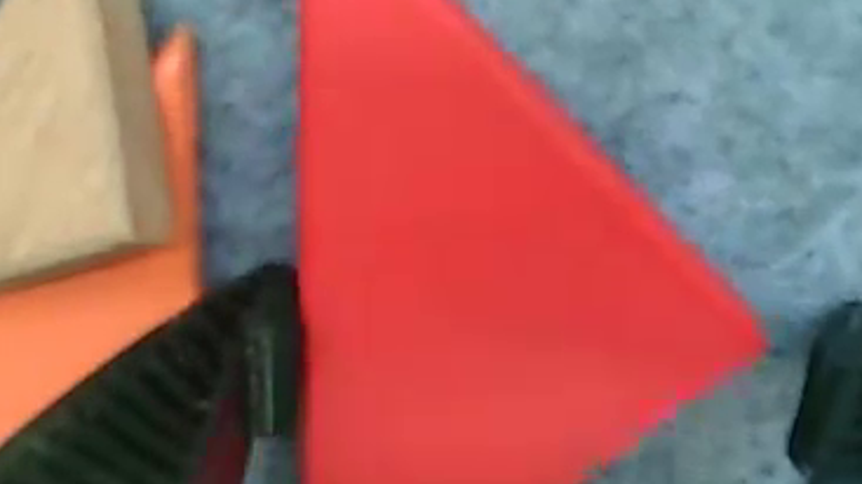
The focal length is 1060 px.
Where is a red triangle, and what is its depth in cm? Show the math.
Location: (508, 311)
Edges: (302, 255), (692, 250)
Span in the image = sqrt((692 - 302)^2 + (255 - 250)^2) = 390 px
Actual span ≈ 3.8 cm
Distance = focal length * actual span / span in the image = 1060 * 3.8 / 390 = 10.3 cm
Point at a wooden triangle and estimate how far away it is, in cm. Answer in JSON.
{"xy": [38, 182], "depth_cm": 9.5}
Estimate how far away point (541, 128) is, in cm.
9.9
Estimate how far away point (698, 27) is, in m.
0.104
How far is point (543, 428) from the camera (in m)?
0.108
